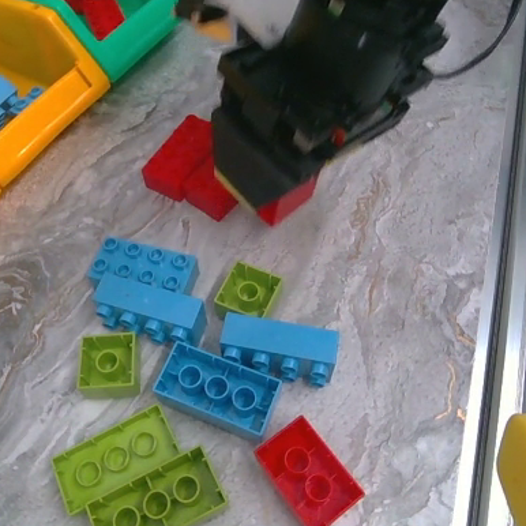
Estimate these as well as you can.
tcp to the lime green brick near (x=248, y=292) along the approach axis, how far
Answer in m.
Along where the gripper points, the separation between its tips and the lime green brick near (x=248, y=292) is 0.214 metres.
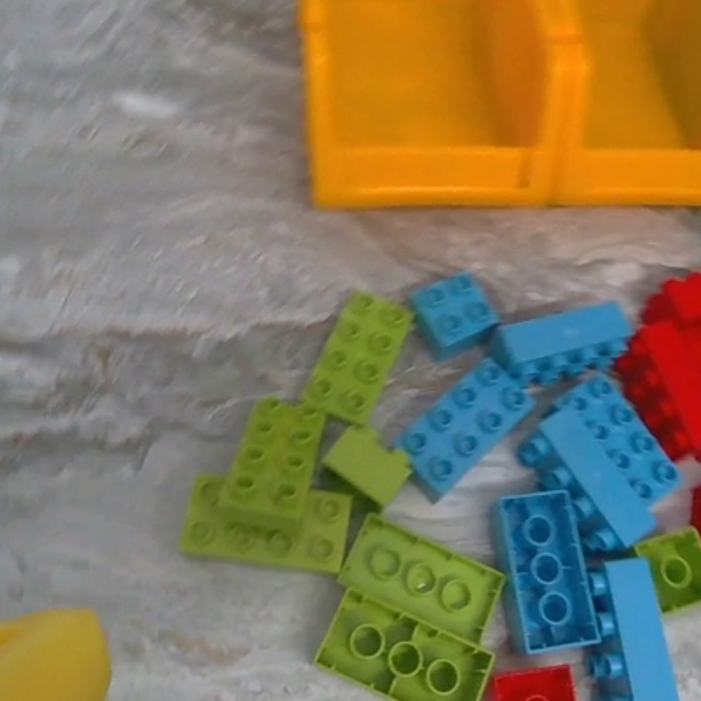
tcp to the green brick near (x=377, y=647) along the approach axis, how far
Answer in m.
Along where the gripper points, the separation between its tips and the green brick near (x=377, y=647) is 0.129 metres.
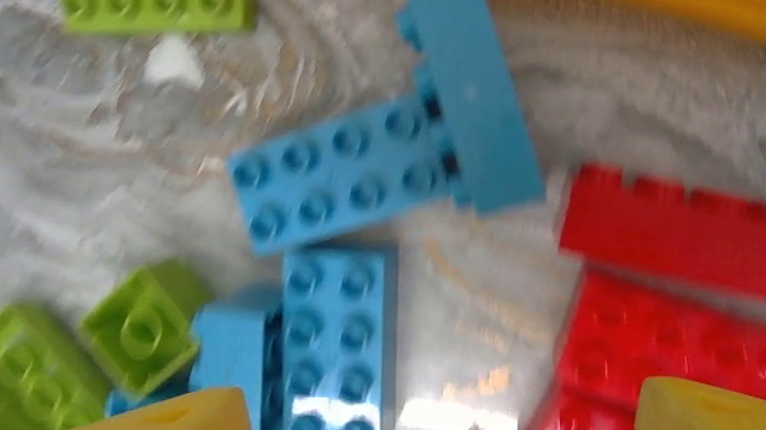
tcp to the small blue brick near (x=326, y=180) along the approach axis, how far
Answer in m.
Along where the gripper points, the separation between its tips and the small blue brick near (x=326, y=180) is 0.080 metres.
